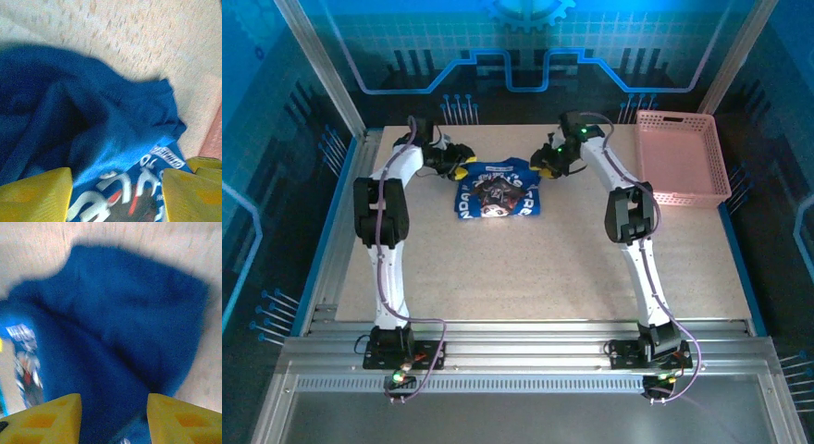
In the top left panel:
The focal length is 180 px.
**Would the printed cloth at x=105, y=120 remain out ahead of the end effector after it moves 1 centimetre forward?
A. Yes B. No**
A

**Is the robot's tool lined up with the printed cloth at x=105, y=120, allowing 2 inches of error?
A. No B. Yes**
B

